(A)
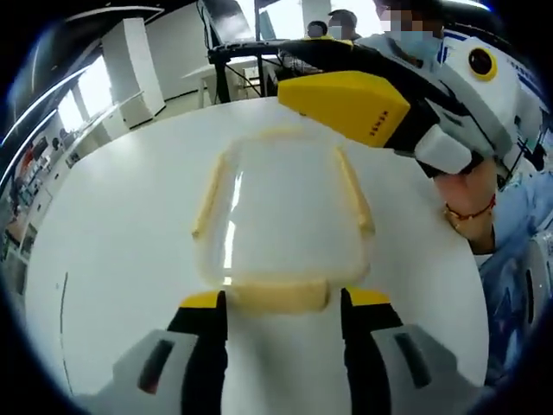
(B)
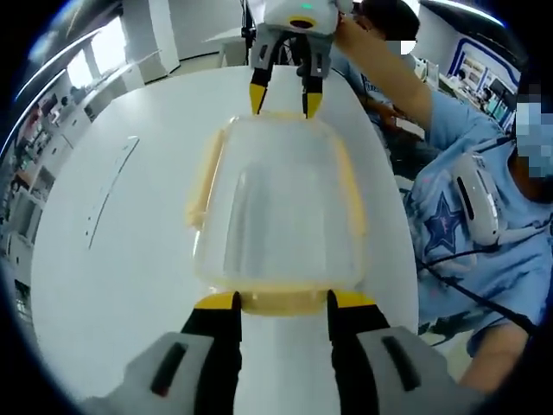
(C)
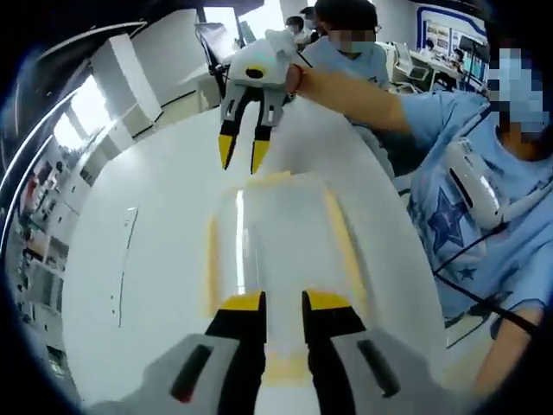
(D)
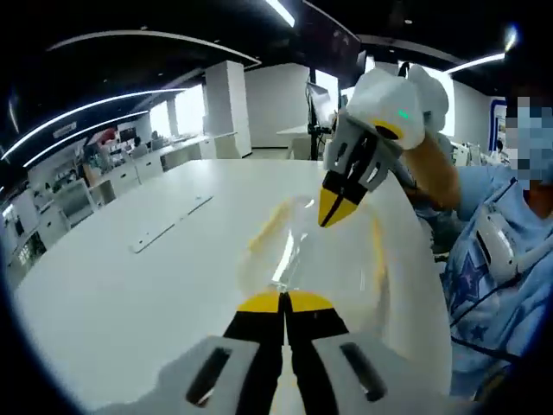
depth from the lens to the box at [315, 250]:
30 cm.
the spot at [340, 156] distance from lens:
19 cm.
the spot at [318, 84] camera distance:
87 cm.
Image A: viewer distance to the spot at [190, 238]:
15 cm.
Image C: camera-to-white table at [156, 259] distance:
28 cm.
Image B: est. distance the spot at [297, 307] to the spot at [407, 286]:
19 cm.
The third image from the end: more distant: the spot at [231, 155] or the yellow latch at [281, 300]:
The spot at [231, 155].
